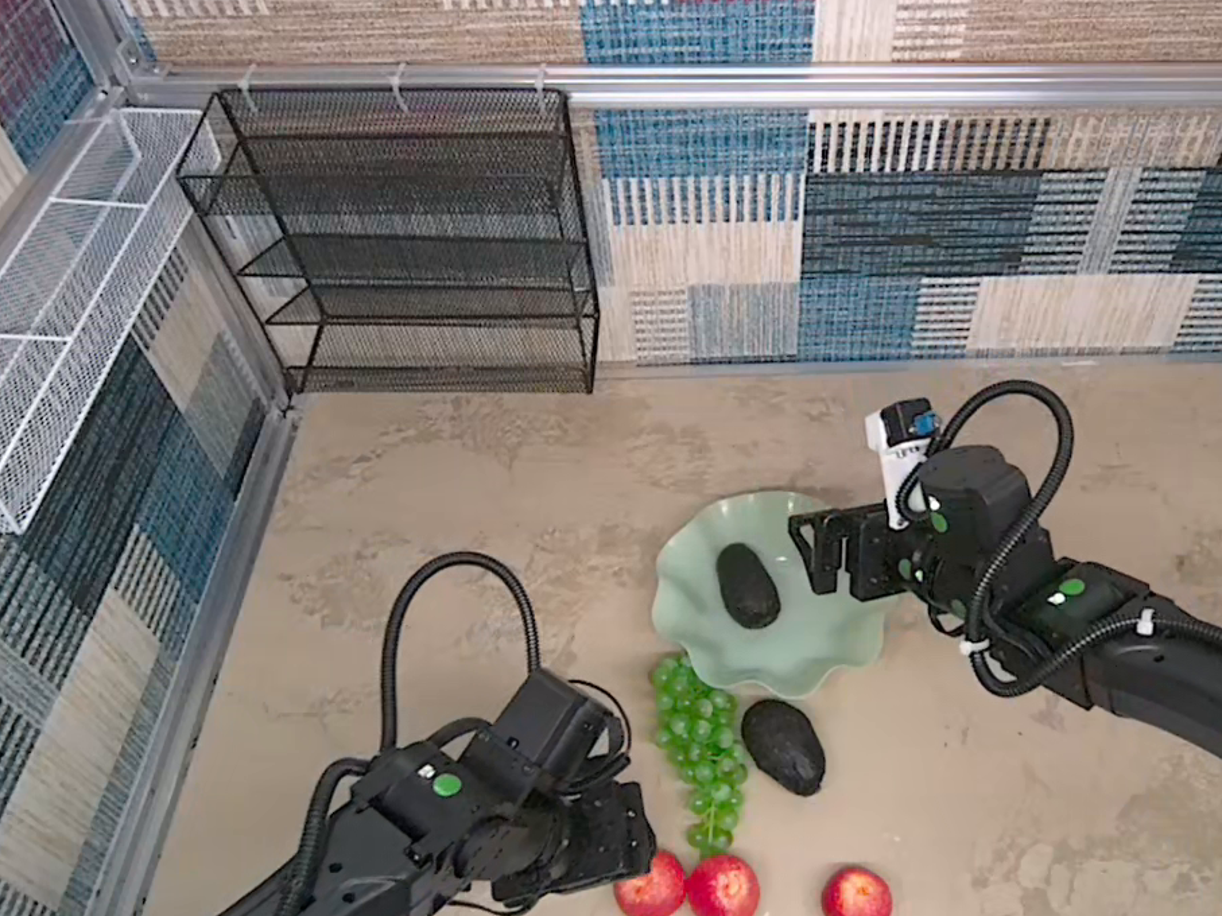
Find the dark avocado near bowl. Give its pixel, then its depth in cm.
(780, 737), 88.5 cm
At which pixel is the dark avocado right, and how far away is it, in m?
(751, 594), 0.986 m
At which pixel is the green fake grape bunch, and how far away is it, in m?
(702, 721), 0.892 m
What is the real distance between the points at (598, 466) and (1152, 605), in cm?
68.0
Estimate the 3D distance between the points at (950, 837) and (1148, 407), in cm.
59.3
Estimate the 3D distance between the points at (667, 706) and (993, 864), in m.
0.307
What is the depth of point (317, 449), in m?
1.176
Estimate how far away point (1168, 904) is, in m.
0.844
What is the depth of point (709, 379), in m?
1.261
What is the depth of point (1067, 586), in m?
0.640
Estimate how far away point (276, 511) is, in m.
1.116
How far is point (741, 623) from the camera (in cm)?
97.9
